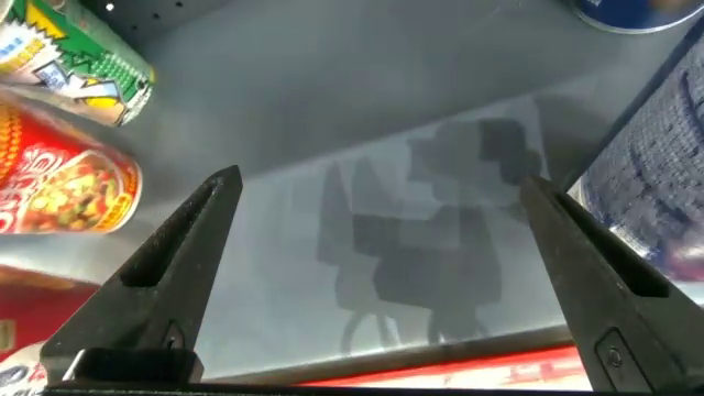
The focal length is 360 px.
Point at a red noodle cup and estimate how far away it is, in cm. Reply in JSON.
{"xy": [69, 180], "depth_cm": 22.4}
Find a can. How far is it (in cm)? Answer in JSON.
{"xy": [72, 66], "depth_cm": 24.5}
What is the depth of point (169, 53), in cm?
30.3
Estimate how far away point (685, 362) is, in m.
0.065
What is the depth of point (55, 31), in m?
0.229
